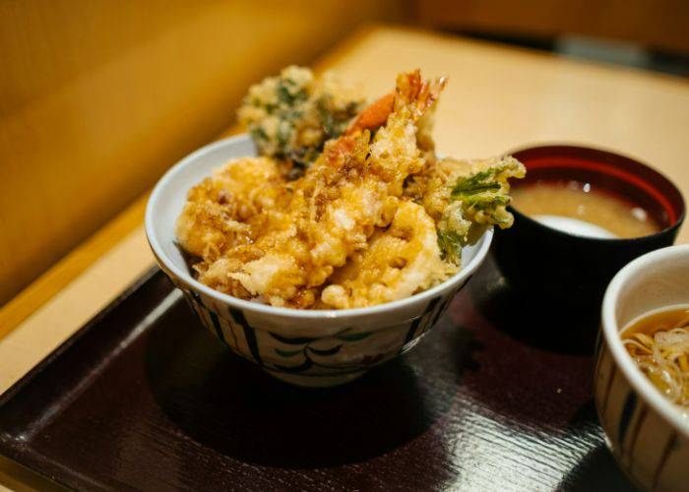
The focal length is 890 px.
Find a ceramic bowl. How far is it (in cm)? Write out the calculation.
Position in the image: (293, 328)
Opposite edges: (146, 224), (403, 351)
Span in the image = √((403 - 146)² + (351 - 224)²) = 287 px
True span ≈ 12.7 cm
Depth = focal length · true span / span in the image = 890 · 12.7 / 287 = 39.4 cm
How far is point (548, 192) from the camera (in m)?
0.509
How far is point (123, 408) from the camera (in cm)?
43.1
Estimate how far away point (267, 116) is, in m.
0.504
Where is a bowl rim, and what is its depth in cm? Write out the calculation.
Position in the image: (269, 308)
Opposite edges: (145, 222), (467, 278)
Span in the image = √((467 - 145)² + (278 - 222)²) = 327 px
True span ≈ 14.6 cm
Depth = focal length · true span / span in the image = 890 · 14.6 / 327 = 39.7 cm
